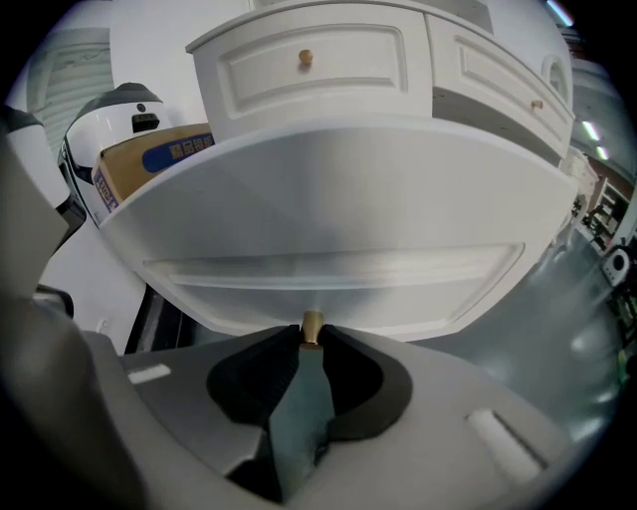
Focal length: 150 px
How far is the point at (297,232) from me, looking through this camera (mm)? about 74 mm
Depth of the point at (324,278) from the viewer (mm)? about 90 mm
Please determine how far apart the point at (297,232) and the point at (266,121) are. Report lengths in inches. about 9.4 in
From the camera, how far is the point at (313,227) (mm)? about 71 mm
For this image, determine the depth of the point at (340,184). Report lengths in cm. about 5.6 cm
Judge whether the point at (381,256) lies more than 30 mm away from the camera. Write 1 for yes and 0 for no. 1
